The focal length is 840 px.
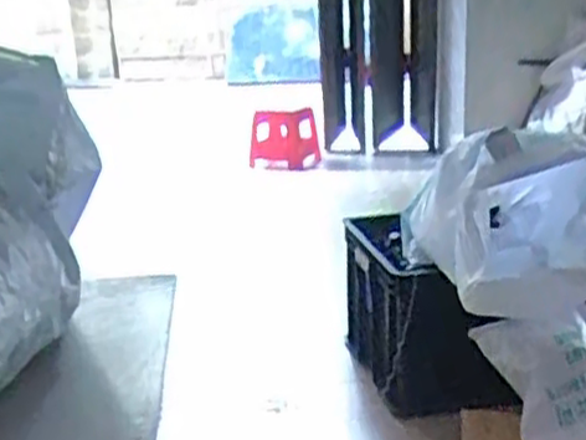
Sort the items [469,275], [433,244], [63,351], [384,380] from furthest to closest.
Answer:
[384,380]
[433,244]
[469,275]
[63,351]

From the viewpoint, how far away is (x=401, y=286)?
1.83m

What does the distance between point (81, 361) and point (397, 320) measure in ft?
3.74

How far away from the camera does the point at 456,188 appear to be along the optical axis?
5.316ft

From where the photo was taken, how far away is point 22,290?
0.68 m

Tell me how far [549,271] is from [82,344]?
0.98 meters

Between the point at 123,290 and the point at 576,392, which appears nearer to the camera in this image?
the point at 123,290

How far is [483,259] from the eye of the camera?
145.9 cm

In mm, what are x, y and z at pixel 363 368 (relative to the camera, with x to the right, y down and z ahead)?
(165, 349, 1992)

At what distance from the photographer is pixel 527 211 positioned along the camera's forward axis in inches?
73.87

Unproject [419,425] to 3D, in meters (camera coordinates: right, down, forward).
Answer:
(0.268, 0.438, 1.810)

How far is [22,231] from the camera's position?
0.72 meters

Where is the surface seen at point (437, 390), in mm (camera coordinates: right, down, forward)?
(314, 371, 1846)

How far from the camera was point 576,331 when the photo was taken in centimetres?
160.7

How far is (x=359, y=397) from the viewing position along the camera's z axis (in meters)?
2.01

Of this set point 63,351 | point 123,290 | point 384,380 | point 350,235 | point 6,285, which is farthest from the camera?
point 350,235

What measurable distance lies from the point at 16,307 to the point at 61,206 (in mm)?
150

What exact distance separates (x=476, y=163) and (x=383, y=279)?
1.514 ft

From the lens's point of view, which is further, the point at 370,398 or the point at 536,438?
the point at 370,398

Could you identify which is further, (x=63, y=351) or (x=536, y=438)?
(x=536, y=438)

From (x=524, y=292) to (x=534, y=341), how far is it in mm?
127

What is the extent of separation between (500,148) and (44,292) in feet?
3.16

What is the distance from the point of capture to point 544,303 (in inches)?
60.70
